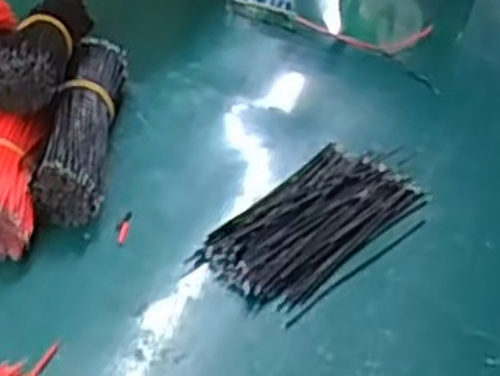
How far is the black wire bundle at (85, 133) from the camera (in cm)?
44.5
